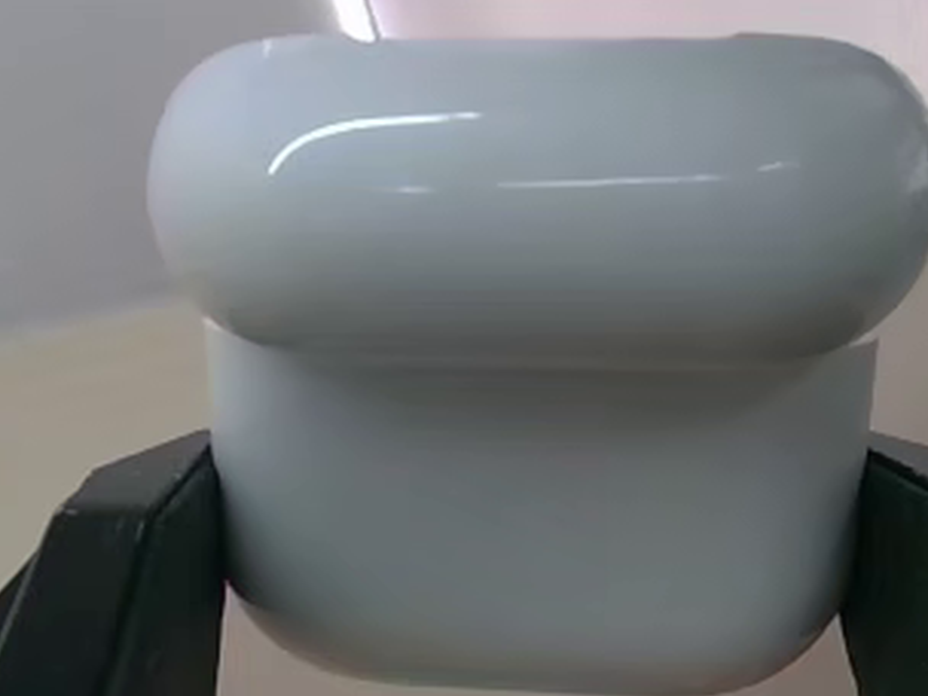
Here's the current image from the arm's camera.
Tell me how wide the small shiny white rounded case at pixel (541, 297) is. Reply in plain English.
Answer:
Measured across, the small shiny white rounded case at pixel (541, 297) comes to 47 mm.
From where this photo was taken, how far away is the small shiny white rounded case at pixel (541, 297)? Reply in plain English.
Answer:
Looking through the camera, the small shiny white rounded case at pixel (541, 297) is about 74 mm away.
